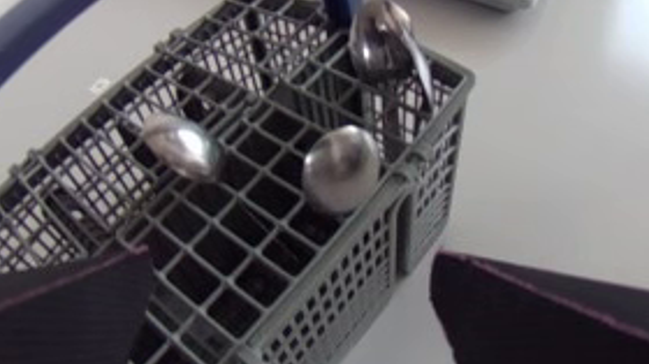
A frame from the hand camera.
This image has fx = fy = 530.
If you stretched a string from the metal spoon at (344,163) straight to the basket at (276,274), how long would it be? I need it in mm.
The distance is about 46 mm.
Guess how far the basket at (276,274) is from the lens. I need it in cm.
The depth is 17.4 cm.
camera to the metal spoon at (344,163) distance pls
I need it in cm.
About 16.3 cm.
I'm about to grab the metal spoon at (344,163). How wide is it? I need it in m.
Somewhere near 0.025 m.
